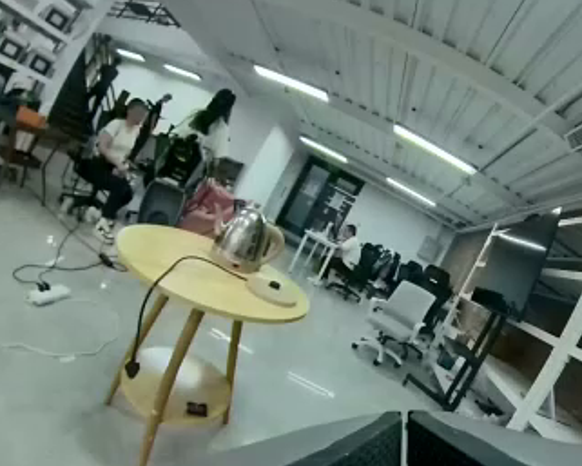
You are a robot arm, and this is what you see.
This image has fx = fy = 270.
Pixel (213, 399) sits 34.9 inches from the camera.
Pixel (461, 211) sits 185.8 inches from the camera.
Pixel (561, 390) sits 42.9 inches from the camera.
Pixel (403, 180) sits 206.4 inches from the camera.
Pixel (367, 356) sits 96.0 inches from the camera.
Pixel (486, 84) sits 72.0 inches from the camera.
